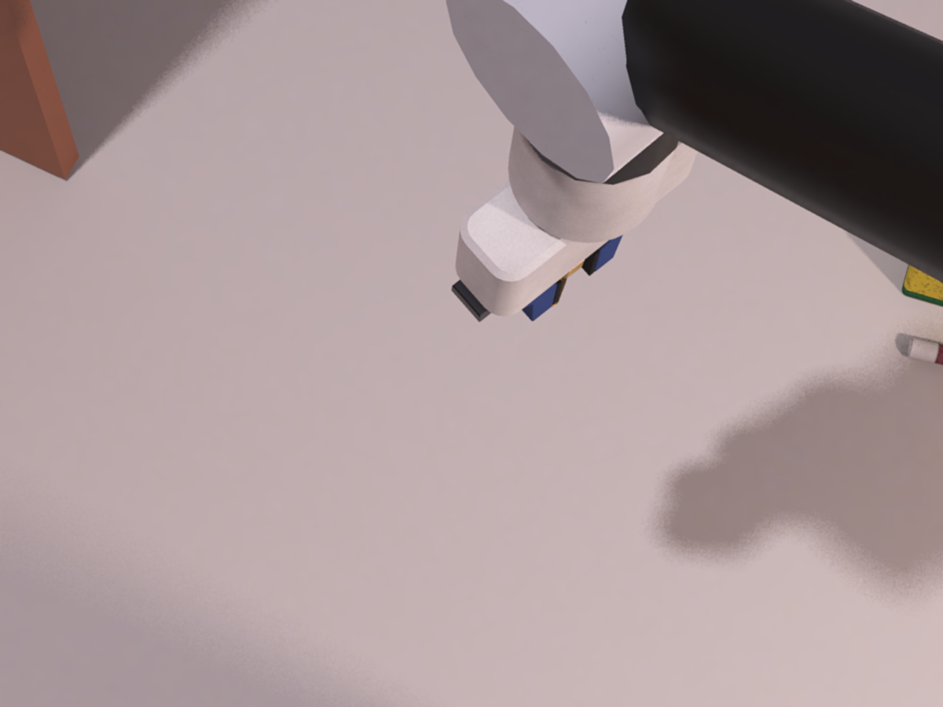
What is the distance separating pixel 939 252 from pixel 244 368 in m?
0.663

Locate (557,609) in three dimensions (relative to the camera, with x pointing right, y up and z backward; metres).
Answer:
(0.040, -0.118, -1.170)

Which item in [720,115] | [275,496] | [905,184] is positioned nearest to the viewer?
[905,184]

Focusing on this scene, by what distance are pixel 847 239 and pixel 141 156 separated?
0.348m

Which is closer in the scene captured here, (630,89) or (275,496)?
(630,89)

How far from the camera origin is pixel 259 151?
1253 millimetres

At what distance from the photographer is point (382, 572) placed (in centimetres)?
117.6

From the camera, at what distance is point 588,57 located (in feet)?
2.155

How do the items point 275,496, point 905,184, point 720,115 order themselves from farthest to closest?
point 275,496
point 720,115
point 905,184

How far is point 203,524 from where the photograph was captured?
46.59 inches

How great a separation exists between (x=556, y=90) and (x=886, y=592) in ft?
1.831

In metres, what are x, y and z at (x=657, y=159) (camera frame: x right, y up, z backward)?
(0.055, 0.057, -0.749)

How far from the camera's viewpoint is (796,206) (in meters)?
1.244

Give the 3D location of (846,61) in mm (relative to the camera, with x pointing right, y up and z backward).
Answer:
(90, 70, -609)

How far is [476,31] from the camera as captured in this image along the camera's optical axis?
2.270ft

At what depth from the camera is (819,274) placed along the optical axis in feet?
4.039

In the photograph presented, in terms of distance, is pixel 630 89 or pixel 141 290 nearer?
pixel 630 89

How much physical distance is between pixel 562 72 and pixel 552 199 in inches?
4.79

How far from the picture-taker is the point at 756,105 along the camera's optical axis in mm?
624

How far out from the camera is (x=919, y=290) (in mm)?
1216

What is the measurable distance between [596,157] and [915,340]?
0.558 meters

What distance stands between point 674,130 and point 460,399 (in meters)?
0.555
